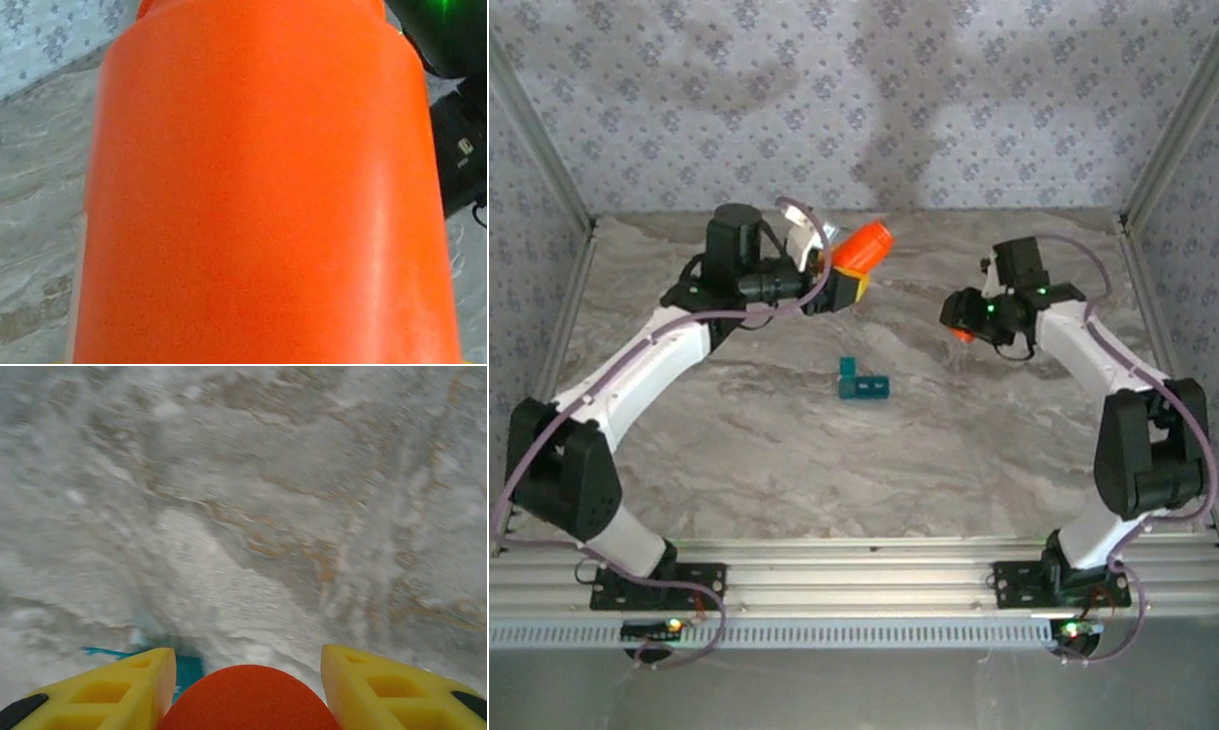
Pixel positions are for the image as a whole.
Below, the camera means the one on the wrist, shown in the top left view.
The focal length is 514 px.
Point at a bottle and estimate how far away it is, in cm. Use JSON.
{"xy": [263, 217], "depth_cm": 5.6}
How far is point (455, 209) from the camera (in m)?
0.271
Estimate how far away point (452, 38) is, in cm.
23.0
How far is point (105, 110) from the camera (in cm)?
7.0
